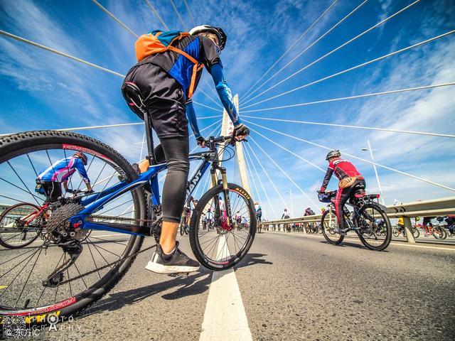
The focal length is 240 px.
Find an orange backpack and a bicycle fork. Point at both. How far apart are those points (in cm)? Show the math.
Orange backpack: pixel (164, 45), depth ≈ 136.3 cm
Bicycle fork: pixel (224, 193), depth ≈ 185.6 cm
Gap in the image plane ≈ 93.4 cm
Depth gap = 185.6 - 136.3 = 49.3 cm
Distance = sqrt(gap in the image plane^2 + depth gap^2) = sqrt(93.4^2 + 49.3^2) = 105.6 cm
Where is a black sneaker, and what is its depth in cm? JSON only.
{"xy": [172, 263], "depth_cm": 122.6}
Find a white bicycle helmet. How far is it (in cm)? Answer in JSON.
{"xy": [211, 30], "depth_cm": 159.0}
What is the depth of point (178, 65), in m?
1.346
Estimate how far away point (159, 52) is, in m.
1.350
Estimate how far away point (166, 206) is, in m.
1.276
